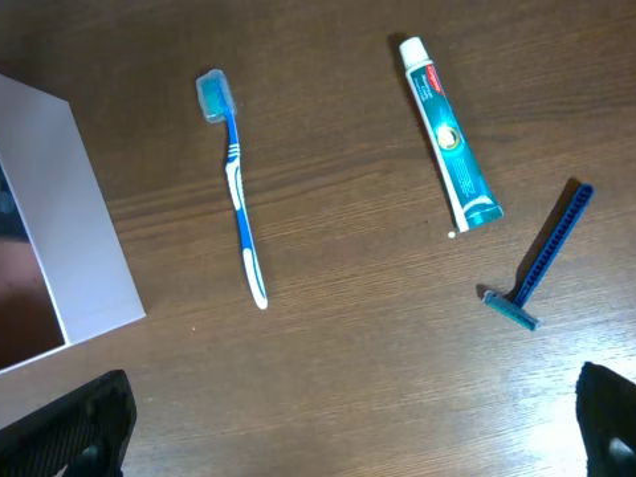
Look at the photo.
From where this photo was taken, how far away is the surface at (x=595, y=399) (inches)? 3.3 inches.
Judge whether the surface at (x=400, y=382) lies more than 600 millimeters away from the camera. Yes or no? No.
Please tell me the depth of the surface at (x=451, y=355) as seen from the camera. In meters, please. 0.333 meters.
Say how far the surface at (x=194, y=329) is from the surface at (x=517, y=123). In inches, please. 12.0 inches.
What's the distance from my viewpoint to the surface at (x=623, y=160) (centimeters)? 31.1 centimeters.
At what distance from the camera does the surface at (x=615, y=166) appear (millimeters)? 312 millimeters.
